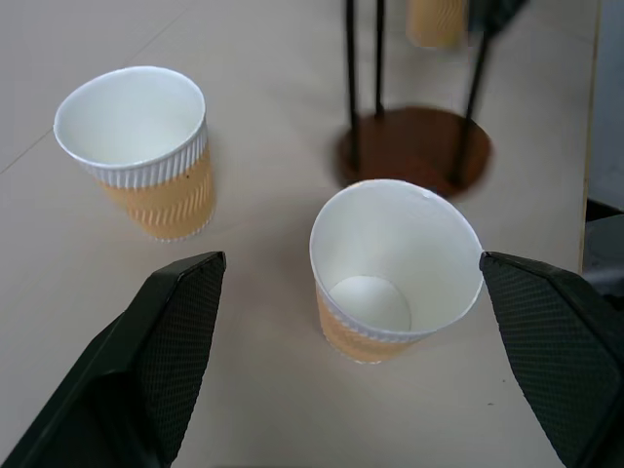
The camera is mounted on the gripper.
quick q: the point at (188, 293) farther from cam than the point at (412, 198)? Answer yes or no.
no
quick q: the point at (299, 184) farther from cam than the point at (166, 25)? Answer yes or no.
no
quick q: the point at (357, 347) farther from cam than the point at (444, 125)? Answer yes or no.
no
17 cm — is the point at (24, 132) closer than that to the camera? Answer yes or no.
no
